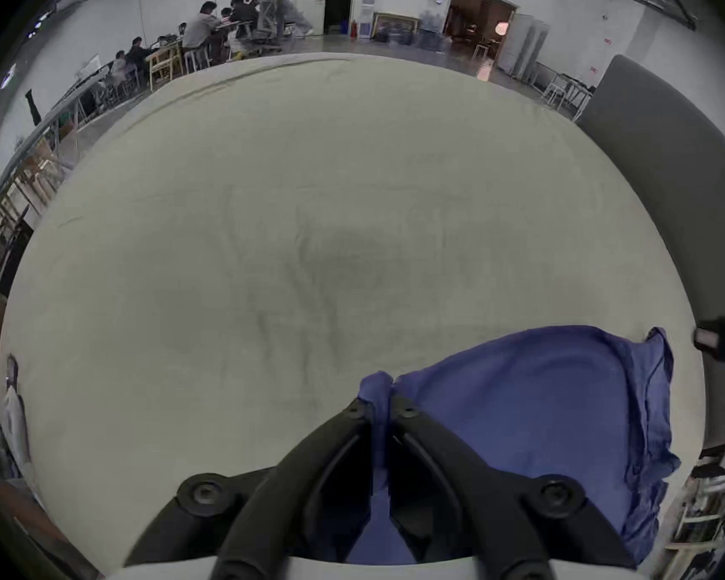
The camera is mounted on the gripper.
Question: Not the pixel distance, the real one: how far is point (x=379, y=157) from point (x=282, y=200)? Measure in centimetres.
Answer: Around 14.7 cm.

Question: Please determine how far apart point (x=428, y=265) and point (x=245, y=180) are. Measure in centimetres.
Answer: ~24.9 cm

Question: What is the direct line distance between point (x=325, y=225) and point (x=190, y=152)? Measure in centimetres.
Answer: 30.3 cm or so.

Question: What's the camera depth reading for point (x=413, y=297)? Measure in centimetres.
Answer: Close to 24.6 cm.

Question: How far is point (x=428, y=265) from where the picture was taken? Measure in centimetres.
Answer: 25.8 cm, roughly.

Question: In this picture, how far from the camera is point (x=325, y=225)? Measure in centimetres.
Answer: It's about 24.9 cm away.

